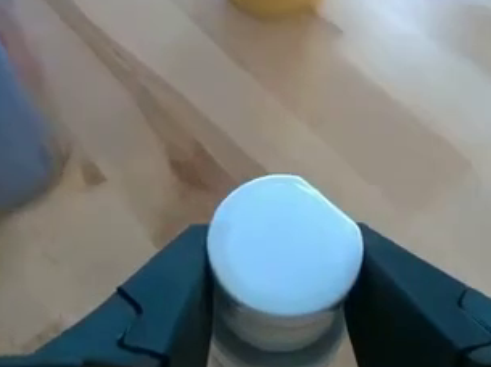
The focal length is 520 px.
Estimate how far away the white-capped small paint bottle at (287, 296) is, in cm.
8.5
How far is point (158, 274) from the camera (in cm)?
7.9
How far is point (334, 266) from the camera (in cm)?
8.6
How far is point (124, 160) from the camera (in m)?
0.238
